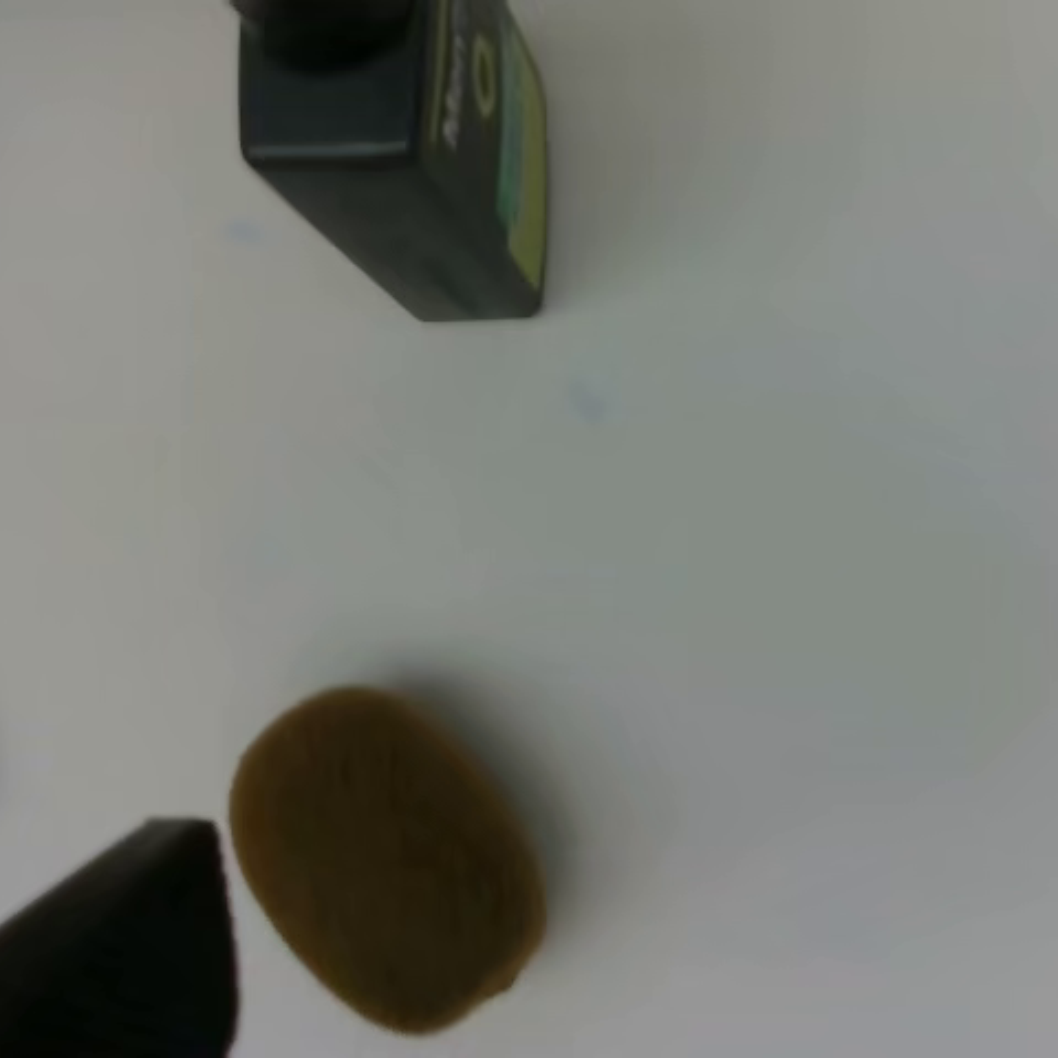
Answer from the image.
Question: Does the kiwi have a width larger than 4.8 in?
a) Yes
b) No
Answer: b

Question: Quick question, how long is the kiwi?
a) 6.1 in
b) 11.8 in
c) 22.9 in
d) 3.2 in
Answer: d

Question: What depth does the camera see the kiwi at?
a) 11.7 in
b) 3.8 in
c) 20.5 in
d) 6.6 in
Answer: a

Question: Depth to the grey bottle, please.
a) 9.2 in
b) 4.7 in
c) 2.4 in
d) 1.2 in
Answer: a

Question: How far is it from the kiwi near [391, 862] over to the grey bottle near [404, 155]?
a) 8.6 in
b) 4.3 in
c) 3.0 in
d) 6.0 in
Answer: d

